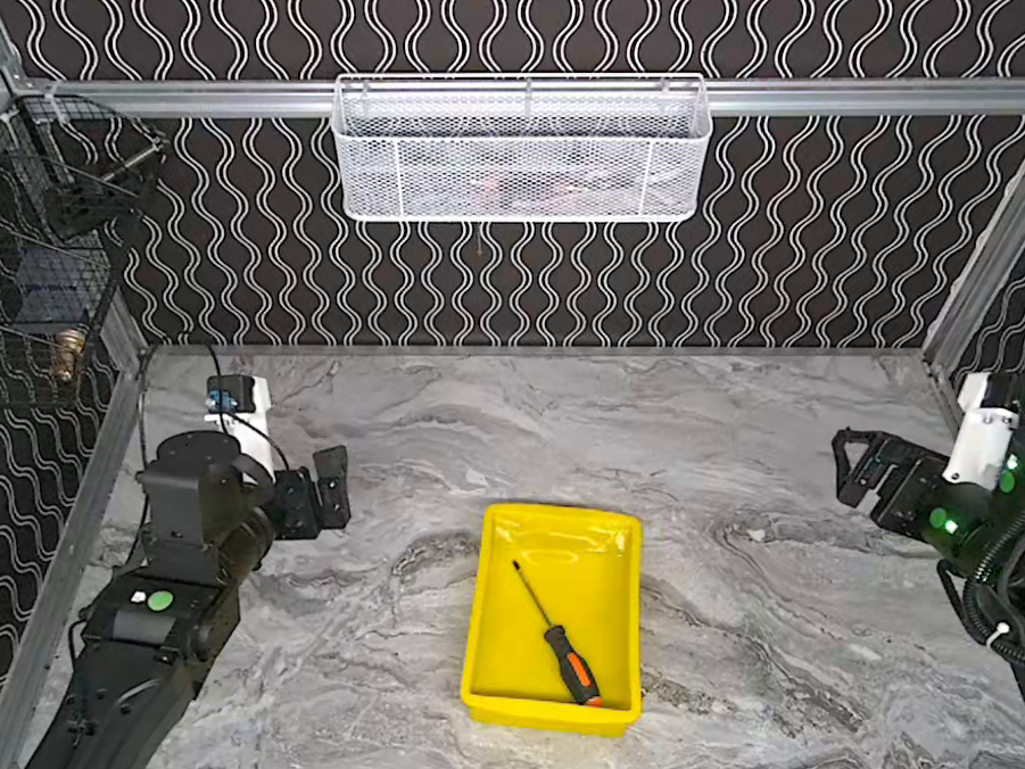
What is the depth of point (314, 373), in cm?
120.4
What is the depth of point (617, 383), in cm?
120.1
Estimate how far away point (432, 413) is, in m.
1.16
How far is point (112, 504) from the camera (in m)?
1.07
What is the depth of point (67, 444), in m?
1.11
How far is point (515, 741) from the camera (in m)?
0.88
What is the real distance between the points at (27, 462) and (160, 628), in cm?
59.4
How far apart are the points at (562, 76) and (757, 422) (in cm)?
52.6
